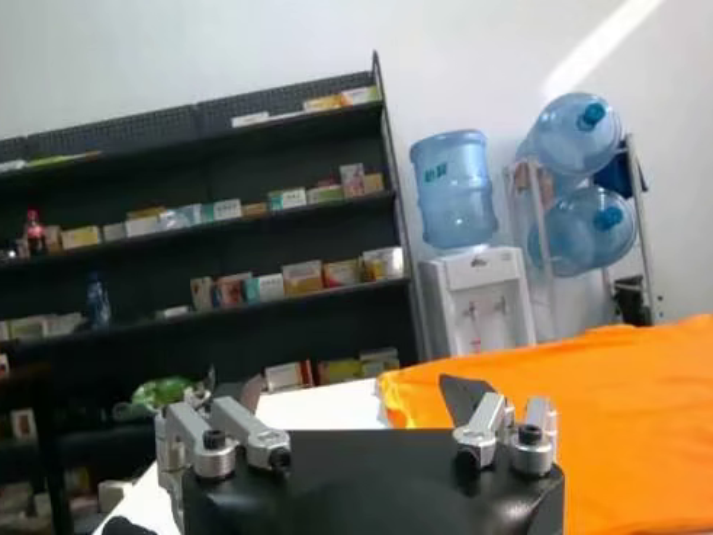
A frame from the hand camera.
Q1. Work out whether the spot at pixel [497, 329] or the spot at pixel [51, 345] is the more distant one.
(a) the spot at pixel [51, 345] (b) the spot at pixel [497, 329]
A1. (a) the spot at pixel [51, 345]

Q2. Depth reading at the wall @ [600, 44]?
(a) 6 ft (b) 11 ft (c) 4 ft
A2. (a) 6 ft

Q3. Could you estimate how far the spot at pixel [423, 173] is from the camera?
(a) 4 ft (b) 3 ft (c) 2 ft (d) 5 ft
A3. (d) 5 ft

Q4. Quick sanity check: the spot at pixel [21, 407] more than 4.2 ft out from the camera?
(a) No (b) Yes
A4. (b) Yes

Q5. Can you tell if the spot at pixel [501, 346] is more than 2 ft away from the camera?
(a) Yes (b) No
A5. (a) Yes

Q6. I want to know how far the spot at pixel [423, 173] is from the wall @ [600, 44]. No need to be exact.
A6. 3 ft

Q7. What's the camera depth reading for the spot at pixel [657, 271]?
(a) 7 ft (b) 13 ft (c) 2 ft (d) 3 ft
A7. (a) 7 ft

